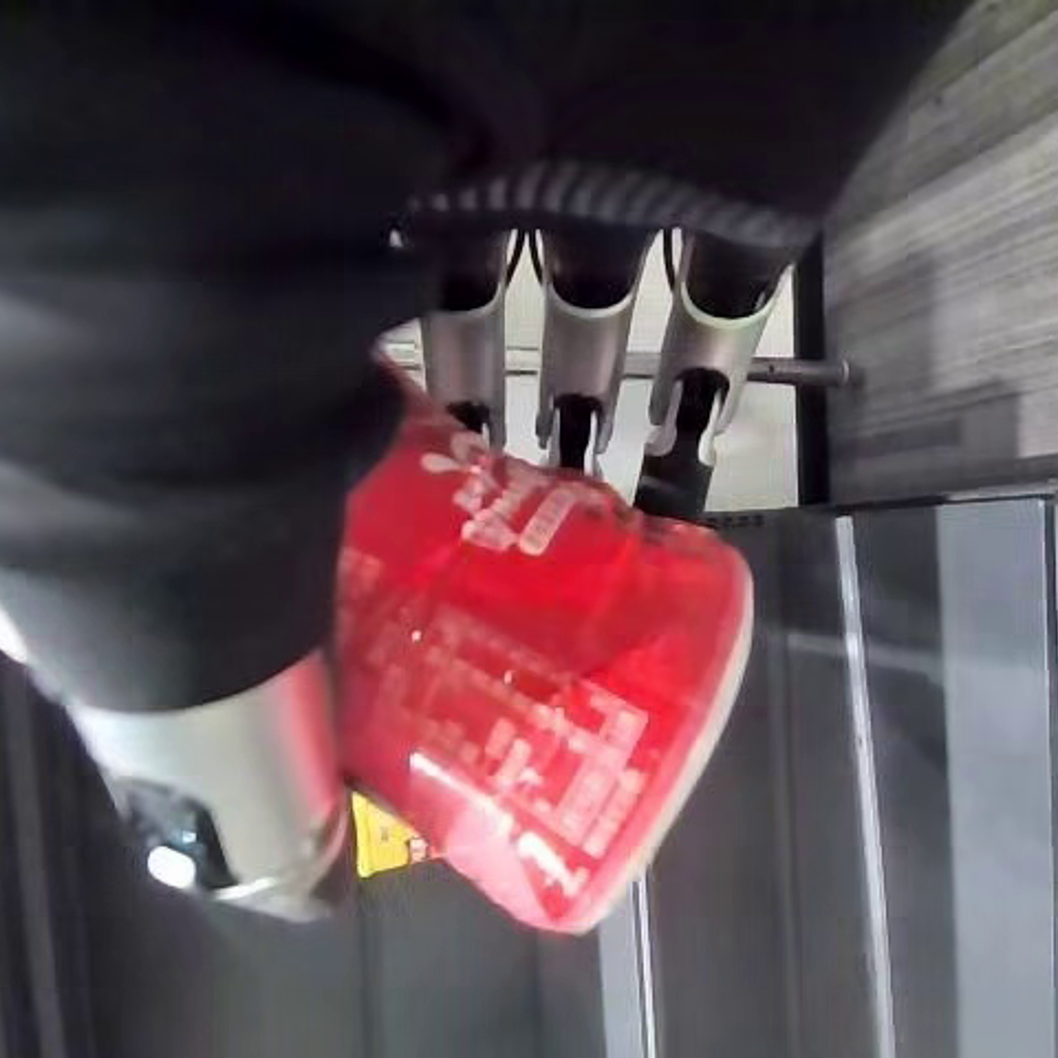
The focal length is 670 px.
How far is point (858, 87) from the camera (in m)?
0.060
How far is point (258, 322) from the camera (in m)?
0.049
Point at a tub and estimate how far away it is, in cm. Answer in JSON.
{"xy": [549, 664], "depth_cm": 8.8}
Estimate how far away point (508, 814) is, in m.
0.086
